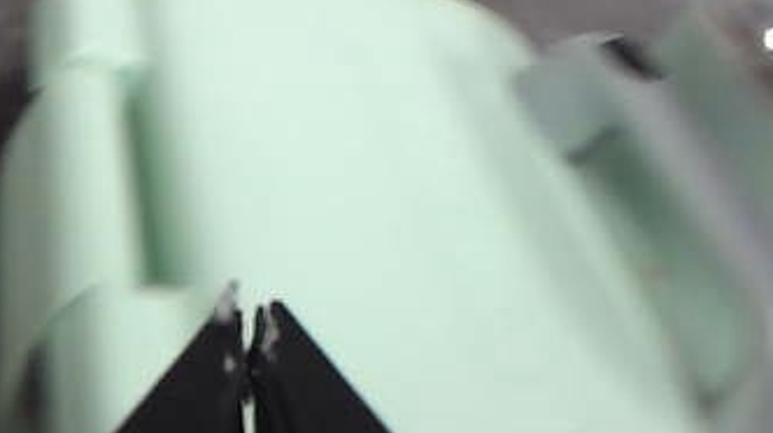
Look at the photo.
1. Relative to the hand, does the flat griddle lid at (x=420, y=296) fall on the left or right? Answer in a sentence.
For the flat griddle lid at (x=420, y=296), it's right.
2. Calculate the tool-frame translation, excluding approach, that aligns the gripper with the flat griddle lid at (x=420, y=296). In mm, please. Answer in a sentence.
The alignment correction needed for the flat griddle lid at (x=420, y=296) in the gripper's own frame is 39 millimeters to the right and 65 millimeters down.
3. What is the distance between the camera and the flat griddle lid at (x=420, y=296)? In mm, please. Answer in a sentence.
The camera is 252 millimeters from the flat griddle lid at (x=420, y=296).
